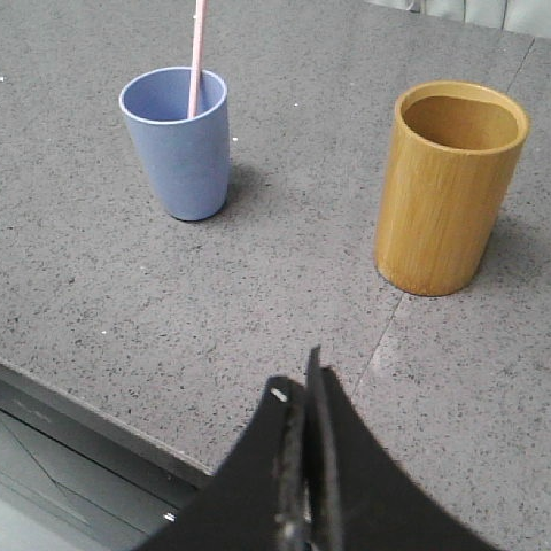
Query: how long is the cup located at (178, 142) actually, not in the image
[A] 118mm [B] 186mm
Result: [A]
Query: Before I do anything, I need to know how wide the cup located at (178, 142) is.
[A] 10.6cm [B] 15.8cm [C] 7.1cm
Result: [C]
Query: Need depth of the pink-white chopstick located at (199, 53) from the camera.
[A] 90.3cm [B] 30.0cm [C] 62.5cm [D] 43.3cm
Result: [D]
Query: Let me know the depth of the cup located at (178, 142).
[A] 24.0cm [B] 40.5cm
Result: [B]
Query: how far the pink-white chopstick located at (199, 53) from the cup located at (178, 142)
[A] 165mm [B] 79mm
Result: [B]
